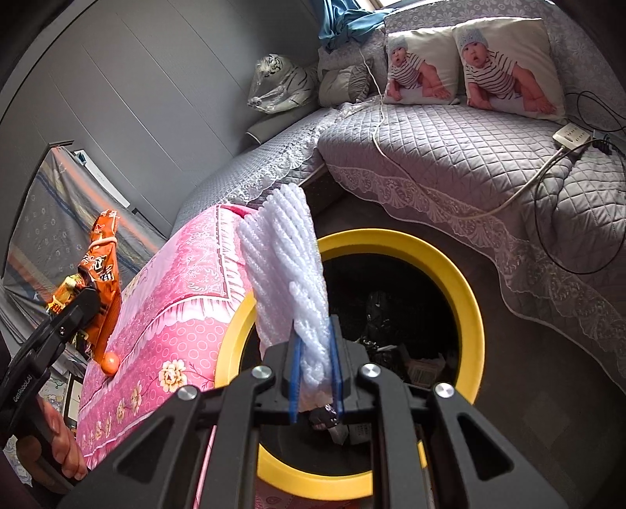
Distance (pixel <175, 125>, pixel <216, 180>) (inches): 26.4
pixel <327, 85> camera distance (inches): 51.1
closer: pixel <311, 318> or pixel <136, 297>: pixel <311, 318>
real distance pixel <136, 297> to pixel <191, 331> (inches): 14.9
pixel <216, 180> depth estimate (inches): 60.3
